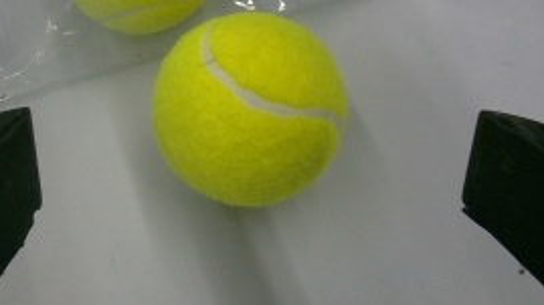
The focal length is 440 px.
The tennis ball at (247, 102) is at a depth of 4.9 in.
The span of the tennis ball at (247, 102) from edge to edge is 2.4 in.
